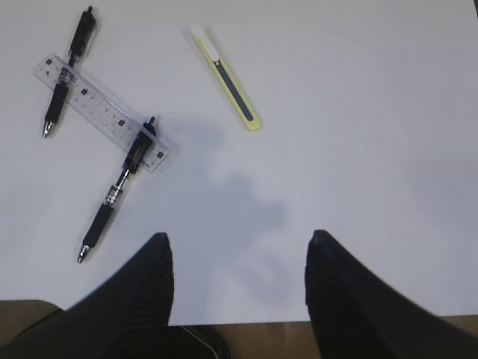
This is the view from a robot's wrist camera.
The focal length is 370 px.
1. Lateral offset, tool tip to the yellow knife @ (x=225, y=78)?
left by 0.6 cm
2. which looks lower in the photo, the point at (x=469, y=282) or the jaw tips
the point at (x=469, y=282)
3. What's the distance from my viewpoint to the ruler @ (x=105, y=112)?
about 35.2 cm
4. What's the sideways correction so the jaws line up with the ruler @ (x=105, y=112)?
left by 12.1 cm
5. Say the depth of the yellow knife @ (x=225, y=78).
about 36.6 cm
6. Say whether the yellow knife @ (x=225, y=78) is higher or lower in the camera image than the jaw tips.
higher
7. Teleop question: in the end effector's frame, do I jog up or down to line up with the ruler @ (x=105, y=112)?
down
